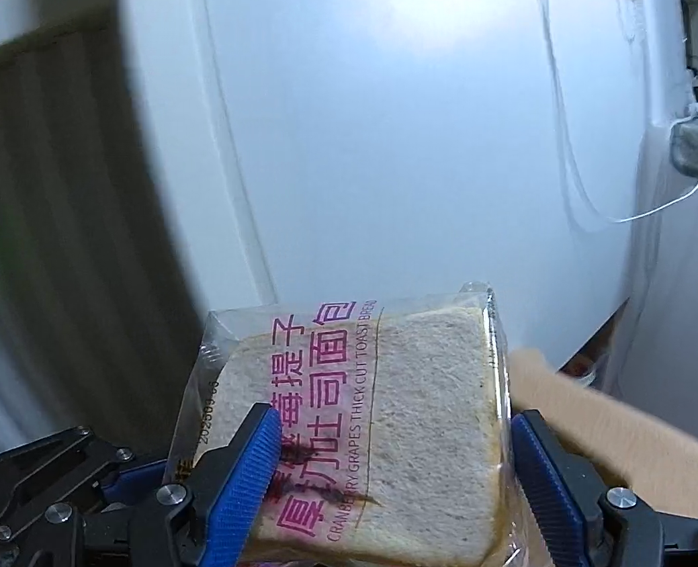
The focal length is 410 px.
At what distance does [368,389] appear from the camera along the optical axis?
0.110 m

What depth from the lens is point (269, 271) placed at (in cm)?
24.0

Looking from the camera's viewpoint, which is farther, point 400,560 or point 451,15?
point 451,15

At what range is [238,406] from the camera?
124 mm

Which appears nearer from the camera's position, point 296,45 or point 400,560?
point 400,560

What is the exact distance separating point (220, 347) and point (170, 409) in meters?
0.281

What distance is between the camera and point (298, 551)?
93mm

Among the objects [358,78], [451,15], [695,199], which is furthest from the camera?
[695,199]

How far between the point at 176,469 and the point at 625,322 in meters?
0.794

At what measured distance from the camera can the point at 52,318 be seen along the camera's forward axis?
0.285 m

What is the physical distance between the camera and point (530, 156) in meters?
0.353

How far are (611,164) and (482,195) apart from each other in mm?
278

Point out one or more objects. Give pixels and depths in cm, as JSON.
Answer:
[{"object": "white cabinet wall", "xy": [424, 152], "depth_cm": 28.2}, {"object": "open cardboard box", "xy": [692, 488], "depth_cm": 19.3}]

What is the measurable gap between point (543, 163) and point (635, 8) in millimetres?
386

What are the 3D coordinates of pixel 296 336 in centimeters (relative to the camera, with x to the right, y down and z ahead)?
(-1.7, 1.7, 12.9)

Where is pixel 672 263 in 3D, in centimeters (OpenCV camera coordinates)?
(53.9, -4.3, 54.1)

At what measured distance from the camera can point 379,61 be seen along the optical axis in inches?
9.42

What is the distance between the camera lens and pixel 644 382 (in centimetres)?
65.3
